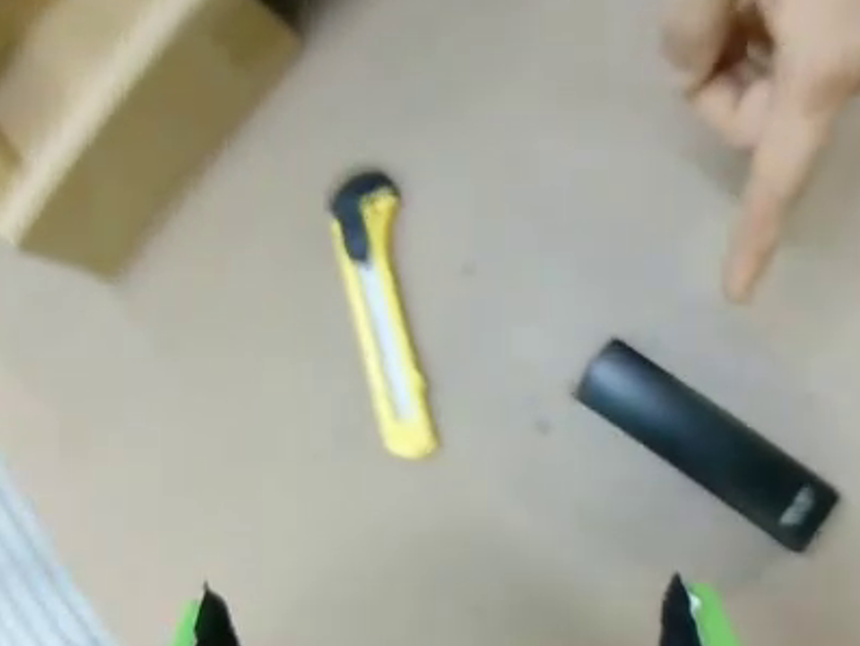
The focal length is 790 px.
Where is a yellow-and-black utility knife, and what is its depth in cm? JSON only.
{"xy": [365, 204], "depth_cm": 38.2}
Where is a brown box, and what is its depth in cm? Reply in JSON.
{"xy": [24, 66], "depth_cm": 50.7}
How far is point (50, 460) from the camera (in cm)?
45.0
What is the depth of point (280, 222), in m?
0.41
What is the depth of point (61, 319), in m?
0.46
